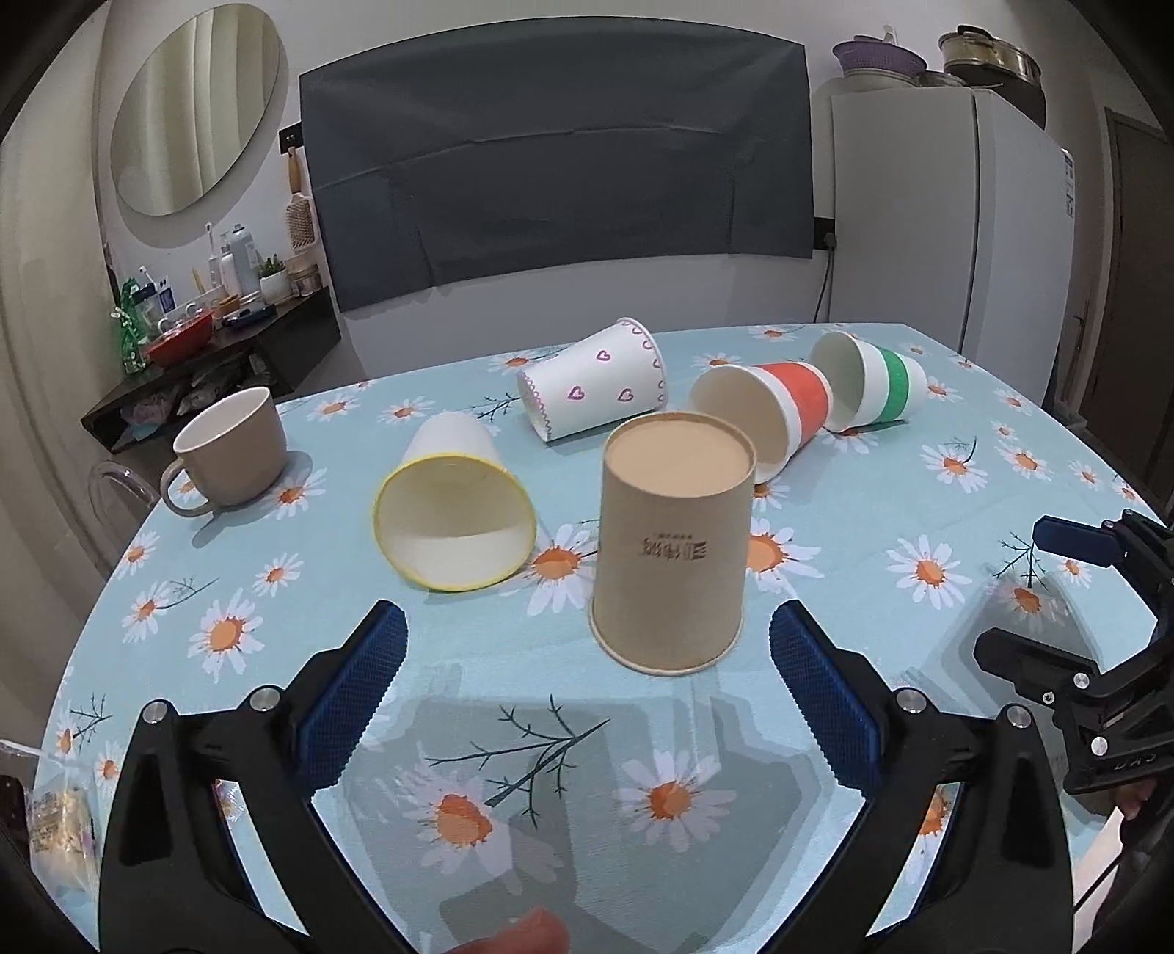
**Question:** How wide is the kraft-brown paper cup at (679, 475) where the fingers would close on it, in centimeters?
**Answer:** 5 cm

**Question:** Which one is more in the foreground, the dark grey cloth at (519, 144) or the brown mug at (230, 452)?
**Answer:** the brown mug

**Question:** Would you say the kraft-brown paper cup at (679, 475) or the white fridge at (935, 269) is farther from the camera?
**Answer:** the white fridge

